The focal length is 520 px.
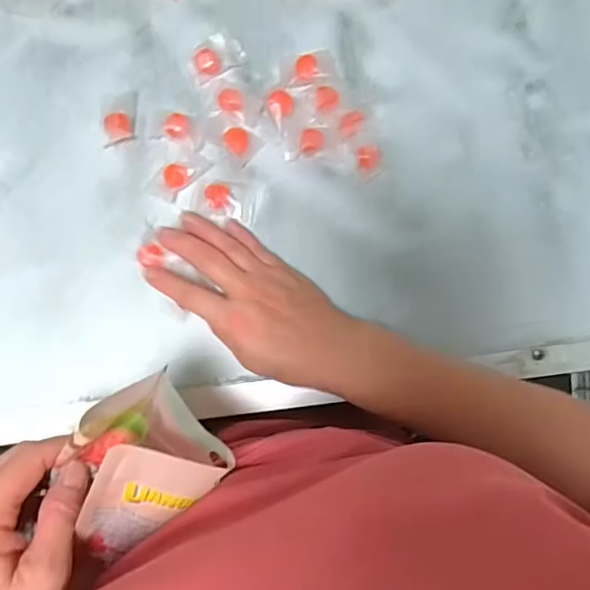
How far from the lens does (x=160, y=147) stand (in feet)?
1.47

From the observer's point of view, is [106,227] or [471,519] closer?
[471,519]

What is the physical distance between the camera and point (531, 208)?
18.02 inches

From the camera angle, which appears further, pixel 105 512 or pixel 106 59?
pixel 106 59

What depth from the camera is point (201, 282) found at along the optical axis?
39.9 cm

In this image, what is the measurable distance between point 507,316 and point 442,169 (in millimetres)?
139

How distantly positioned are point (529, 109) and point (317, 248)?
234 mm

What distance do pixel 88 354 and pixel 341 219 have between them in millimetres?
237

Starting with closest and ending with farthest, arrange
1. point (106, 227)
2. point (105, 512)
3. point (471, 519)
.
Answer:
point (471, 519) < point (105, 512) < point (106, 227)

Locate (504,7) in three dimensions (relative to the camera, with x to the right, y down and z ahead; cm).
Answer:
(19.3, -26.5, 48.2)

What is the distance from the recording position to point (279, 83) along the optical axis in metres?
0.46

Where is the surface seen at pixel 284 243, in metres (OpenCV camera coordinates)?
(-0.009, -0.044, 0.444)

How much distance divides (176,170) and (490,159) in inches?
10.81

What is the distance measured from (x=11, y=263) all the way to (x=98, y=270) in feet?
0.23

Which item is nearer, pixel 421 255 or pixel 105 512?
pixel 105 512

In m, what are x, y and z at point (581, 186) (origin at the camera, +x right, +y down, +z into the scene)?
(0.252, -0.095, 0.460)

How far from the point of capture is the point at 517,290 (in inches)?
17.83

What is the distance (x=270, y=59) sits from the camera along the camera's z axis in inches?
18.38

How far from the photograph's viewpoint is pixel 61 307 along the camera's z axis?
423 millimetres

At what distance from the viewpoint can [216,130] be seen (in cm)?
45.3

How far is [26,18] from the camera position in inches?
18.08

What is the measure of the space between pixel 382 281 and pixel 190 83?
0.24 metres

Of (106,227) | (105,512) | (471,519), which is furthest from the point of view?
(106,227)
